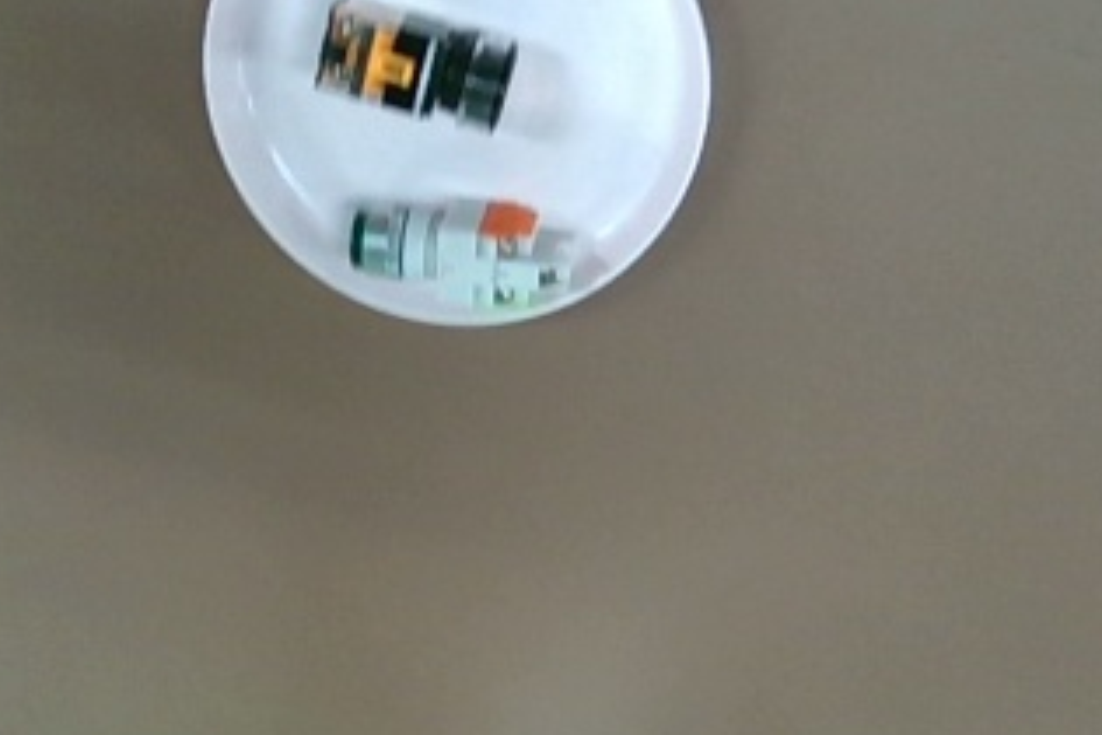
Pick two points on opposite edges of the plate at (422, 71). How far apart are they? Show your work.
True size ~ 18.2 cm
Opposite edges: (204, 71), (708, 71)
Size in the image = 708 - 204 = 504 px
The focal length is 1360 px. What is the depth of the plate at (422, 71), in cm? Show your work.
Distance = focal length * true size / size in the image = 1360 * 18.2 / 504 = 49.1 cm
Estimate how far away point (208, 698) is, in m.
0.638
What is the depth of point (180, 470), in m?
0.586
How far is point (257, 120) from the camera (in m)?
0.509
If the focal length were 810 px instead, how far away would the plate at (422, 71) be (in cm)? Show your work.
Distance = focal length * true size / size in the image = 810 * 18.2 / 504 = 29.2 cm
